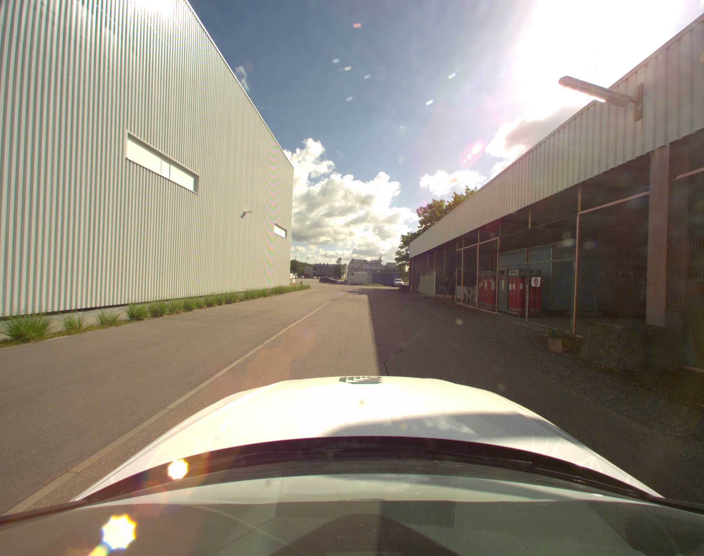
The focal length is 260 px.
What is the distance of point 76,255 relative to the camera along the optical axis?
828cm

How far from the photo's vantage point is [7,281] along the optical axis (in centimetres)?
671

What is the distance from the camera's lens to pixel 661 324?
4.63 meters

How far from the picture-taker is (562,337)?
21.9 feet

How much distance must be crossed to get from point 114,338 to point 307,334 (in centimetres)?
432

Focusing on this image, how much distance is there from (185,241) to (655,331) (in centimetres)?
1645

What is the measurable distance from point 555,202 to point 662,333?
10.6 m

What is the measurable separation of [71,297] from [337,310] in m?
9.04

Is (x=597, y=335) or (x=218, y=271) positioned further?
(x=218, y=271)

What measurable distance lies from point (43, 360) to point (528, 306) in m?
11.9

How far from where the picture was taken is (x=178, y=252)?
501 inches

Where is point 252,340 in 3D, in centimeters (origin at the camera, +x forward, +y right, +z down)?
(648, -257, 154)

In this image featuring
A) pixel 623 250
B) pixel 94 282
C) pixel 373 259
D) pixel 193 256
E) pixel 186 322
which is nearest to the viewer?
pixel 186 322

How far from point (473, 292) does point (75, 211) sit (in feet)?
58.0

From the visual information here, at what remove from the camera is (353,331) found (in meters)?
7.57

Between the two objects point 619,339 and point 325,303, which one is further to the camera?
point 325,303

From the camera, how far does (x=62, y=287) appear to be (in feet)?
25.9

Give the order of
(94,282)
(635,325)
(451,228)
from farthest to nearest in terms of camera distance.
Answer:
1. (451,228)
2. (94,282)
3. (635,325)

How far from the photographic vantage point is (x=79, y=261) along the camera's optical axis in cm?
838

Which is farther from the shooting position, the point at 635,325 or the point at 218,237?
the point at 218,237

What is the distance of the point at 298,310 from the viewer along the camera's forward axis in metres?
12.5

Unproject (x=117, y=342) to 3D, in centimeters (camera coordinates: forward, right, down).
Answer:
(567, -515, 141)

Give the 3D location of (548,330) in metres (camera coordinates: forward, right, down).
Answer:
(6.81, 4.95, 1.39)
